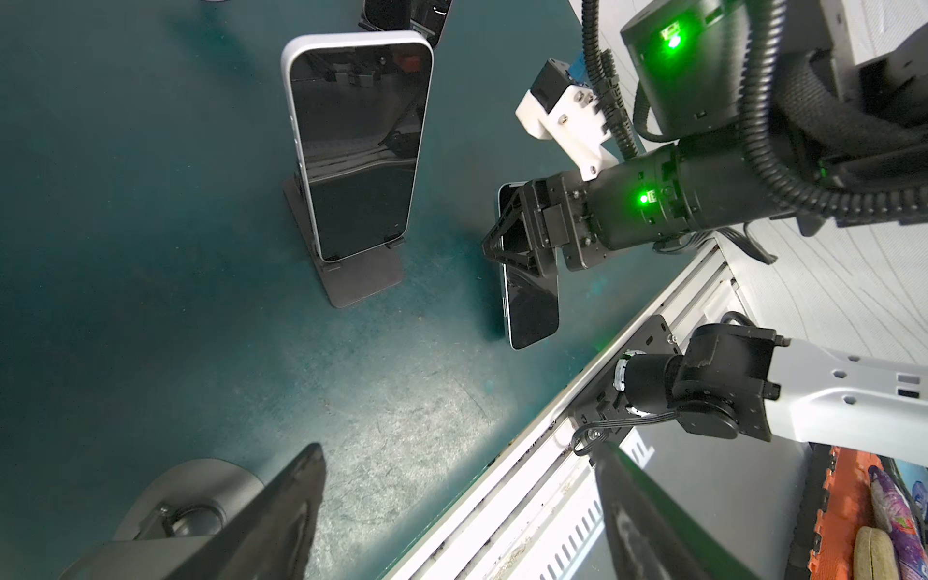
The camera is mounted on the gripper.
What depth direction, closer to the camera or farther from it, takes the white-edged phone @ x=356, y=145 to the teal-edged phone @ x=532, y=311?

farther

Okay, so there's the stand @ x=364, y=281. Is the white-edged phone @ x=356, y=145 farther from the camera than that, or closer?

closer

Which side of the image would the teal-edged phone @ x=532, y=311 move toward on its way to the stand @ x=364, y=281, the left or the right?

left

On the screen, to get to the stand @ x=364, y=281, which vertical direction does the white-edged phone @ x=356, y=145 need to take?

down

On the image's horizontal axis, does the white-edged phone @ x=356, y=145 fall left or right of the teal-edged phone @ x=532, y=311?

left

